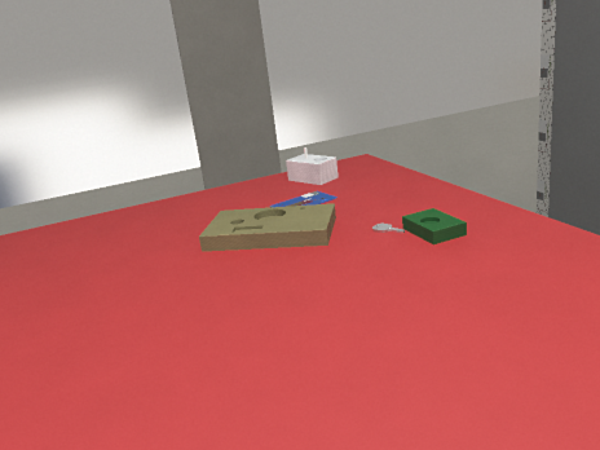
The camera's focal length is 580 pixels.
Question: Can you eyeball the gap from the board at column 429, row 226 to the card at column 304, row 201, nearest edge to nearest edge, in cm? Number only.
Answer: 16.1

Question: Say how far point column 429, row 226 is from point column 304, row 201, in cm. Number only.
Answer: 24.0

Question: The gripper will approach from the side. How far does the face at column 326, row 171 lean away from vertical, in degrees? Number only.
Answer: 0

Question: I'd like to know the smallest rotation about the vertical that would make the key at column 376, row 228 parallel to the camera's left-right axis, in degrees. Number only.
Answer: 40

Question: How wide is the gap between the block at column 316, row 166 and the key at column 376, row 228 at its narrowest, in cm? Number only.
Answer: 21.6

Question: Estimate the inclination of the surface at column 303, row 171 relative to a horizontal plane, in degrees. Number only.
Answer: 90

